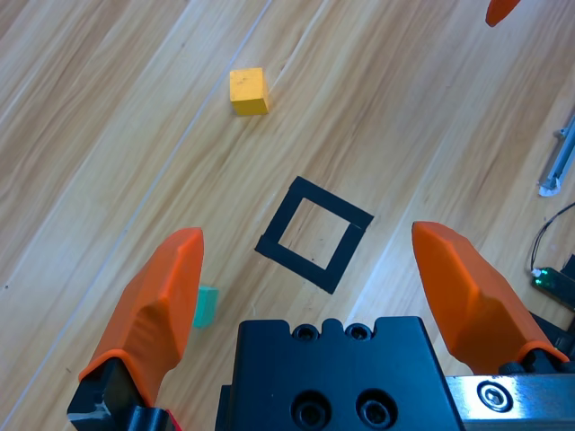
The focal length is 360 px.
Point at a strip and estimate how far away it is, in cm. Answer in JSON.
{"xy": [562, 157], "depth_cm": 38.9}
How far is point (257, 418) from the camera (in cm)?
6.4
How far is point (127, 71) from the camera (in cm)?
47.6
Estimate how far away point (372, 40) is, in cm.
44.7
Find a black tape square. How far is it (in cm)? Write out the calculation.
Pixel: (278, 216)
Opposite edges: (275, 212), (352, 255)
Size in the image = √((352 - 275)² + (255 - 212)²) = 88 px
True size ≈ 10.3 cm
Distance = focal length · true size / size in the image = 360 · 10.3 / 88 = 42.1 cm
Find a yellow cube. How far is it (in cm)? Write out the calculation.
Pixel: (248, 92)
Opposite edges: (246, 68), (250, 115)
Size in the image = √((250 - 246)² + (115 - 68)²) = 47 px
True size ≈ 5.4 cm
Distance = focal length · true size / size in the image = 360 · 5.4 / 47 = 41.4 cm
